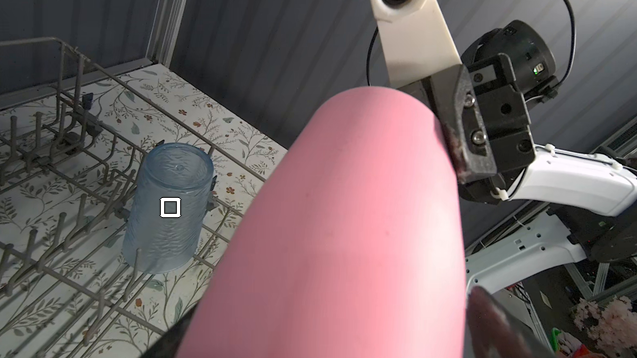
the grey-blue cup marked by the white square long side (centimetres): 15.4
